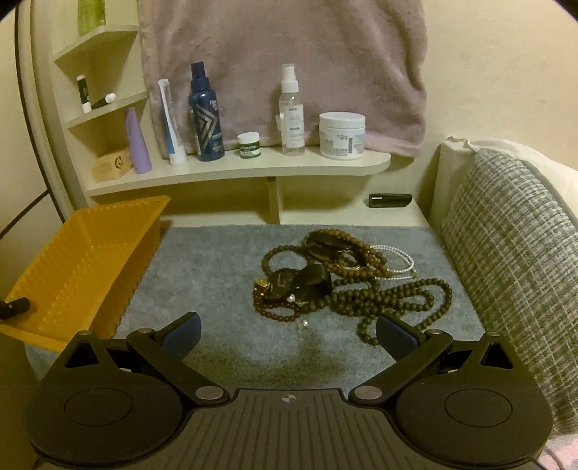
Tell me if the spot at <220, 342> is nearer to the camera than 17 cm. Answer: No
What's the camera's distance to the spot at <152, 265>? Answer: 34.5 cm from the camera.
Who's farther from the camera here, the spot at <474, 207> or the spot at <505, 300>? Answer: The spot at <474, 207>, it's more distant.
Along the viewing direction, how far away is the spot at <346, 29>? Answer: Estimated at 27.0 cm.
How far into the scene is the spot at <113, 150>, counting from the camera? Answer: I'd say 40.6 cm.
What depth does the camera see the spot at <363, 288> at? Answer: The depth is 28.9 cm.
